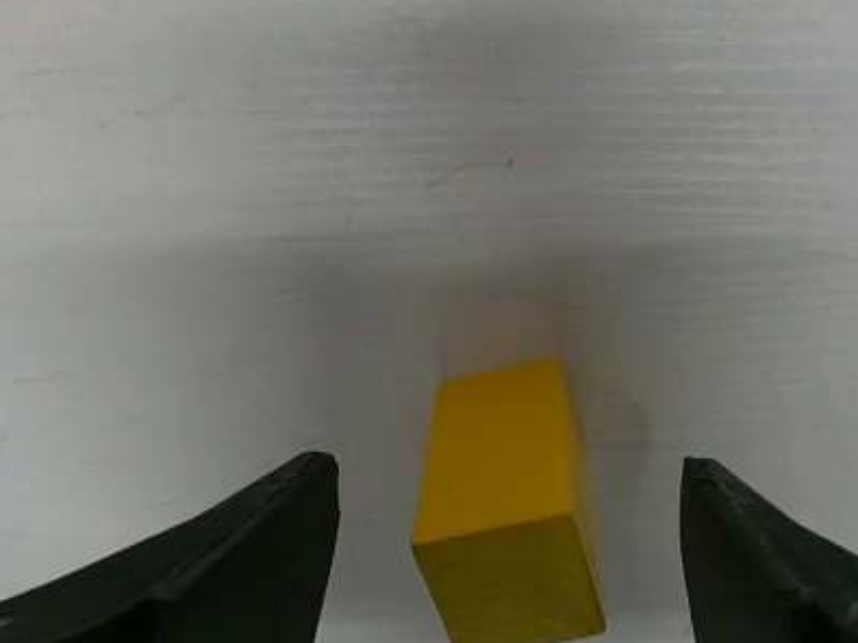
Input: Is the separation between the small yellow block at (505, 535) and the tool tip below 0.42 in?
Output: No
